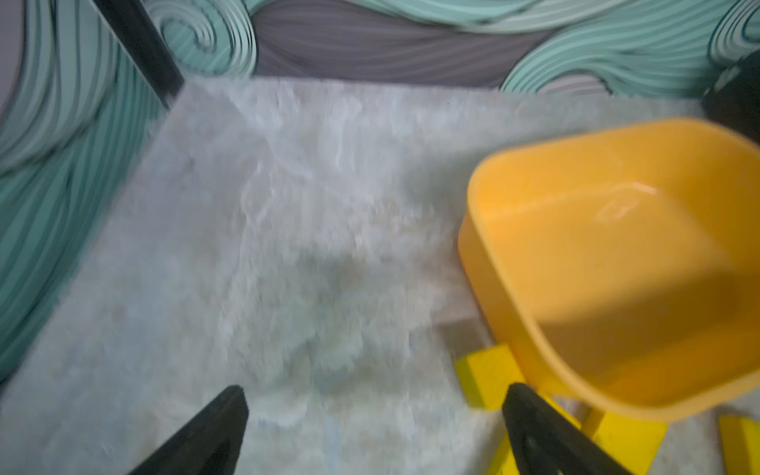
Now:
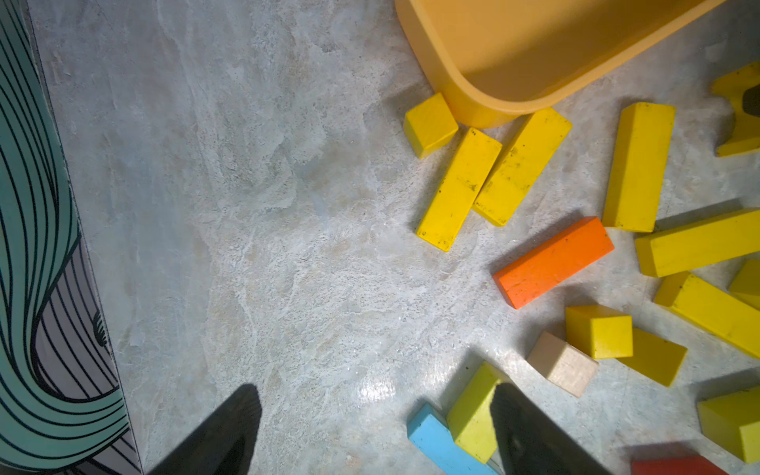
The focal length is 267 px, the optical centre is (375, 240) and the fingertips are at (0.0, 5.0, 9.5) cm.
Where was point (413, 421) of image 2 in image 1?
out of view
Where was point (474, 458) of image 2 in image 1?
out of view
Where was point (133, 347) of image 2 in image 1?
out of view
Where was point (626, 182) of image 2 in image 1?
out of view
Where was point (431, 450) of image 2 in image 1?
out of view
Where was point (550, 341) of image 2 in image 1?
out of view
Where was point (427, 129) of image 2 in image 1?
[492, 384]
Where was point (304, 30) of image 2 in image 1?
[367, 239]
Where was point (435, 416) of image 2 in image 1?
out of view
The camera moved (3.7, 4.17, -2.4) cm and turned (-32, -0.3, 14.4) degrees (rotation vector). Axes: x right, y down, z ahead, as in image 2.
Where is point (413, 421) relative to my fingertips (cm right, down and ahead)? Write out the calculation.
Same point in image 1: out of view, so can't triangulate
Estimated depth ≈ 22.4 cm
Right of the camera ≈ 3.2 cm
Down from the camera ≈ 14.2 cm
Offset = (right, down, depth) − fingertips = (3.2, 14.2, 22.4) − (0.0, 5.0, 9.5) = (3.2, 9.2, 12.9) cm
Between the fingers? no
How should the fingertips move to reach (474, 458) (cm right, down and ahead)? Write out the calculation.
Same point in image 1: out of view, so can't triangulate
Estimated depth ≈ 21.3 cm
Right of the camera ≈ 8.0 cm
Down from the camera ≈ 16.3 cm
Offset = (right, down, depth) − fingertips = (8.0, 16.3, 21.3) − (0.0, 5.0, 9.5) = (8.0, 11.3, 11.8) cm
Between the fingers? no
